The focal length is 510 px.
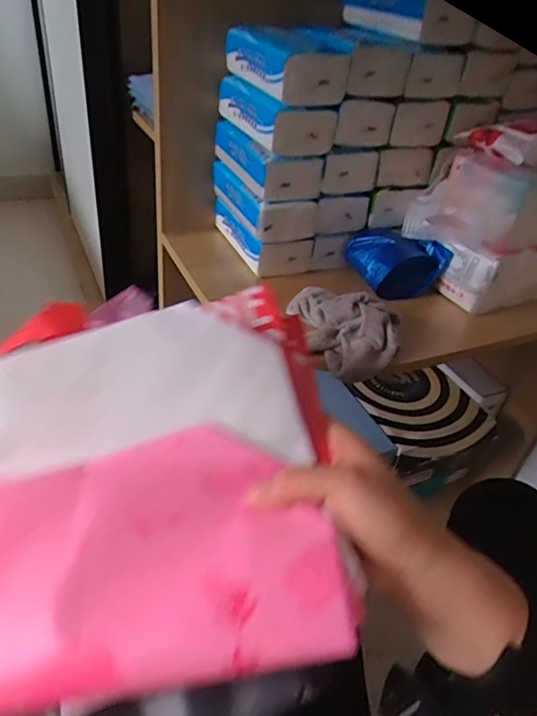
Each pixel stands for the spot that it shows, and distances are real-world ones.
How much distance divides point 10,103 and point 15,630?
2.103 meters

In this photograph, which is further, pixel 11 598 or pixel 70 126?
pixel 70 126

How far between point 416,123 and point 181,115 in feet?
1.043

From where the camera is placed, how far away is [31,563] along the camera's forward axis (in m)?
0.282

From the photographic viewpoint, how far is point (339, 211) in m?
0.707

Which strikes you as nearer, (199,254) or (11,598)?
(11,598)

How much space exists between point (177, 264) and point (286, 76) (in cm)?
29.0

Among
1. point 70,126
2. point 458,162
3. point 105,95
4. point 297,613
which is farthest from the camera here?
point 70,126

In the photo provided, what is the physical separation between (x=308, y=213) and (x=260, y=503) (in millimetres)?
477

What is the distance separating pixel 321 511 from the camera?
0.289 metres

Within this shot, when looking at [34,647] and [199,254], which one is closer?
[34,647]

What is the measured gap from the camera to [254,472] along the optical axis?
1.038 feet

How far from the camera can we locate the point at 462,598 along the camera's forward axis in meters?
0.280

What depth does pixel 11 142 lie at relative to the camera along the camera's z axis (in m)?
1.949

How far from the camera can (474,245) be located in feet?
2.162

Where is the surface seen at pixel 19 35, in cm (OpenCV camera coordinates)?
(-86.0, -111.3, 176.1)

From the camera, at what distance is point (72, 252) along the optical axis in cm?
165.2

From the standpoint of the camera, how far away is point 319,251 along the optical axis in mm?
731

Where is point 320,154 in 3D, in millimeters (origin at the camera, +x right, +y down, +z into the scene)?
(66, -258, 647)

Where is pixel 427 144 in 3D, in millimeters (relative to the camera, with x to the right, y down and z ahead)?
(221, -296, 705)

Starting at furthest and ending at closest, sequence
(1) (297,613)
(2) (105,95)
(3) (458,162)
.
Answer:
(2) (105,95), (3) (458,162), (1) (297,613)

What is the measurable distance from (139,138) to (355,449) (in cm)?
89.9

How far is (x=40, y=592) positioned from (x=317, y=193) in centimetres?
56.4
